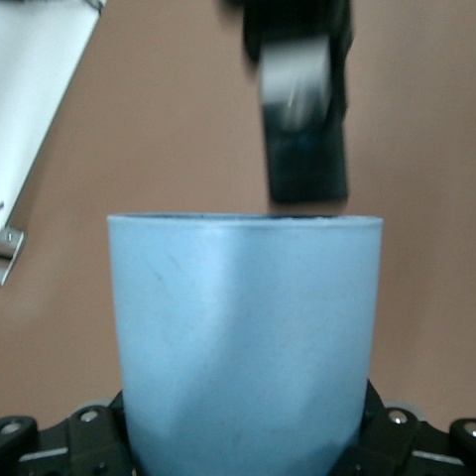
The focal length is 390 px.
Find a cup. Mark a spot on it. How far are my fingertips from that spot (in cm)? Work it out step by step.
Where the fingertips would meet: at (253, 387), depth ≈ 16.4 cm
Cup: at (245, 311), depth ≈ 10.9 cm
Ahead = object depth - fingertip depth = 10.9 - 16.4 = -5.5 cm
Right of the fingertips ≈ 0.1 cm
Down from the fingertips ≈ -4.2 cm
Distance = √(ahead² + right² + down²) = √((-5.5)² + 0.1² + (-4.2)²) = 6.9 cm
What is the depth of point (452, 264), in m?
0.528
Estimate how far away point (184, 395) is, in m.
0.107
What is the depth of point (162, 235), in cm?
11.4
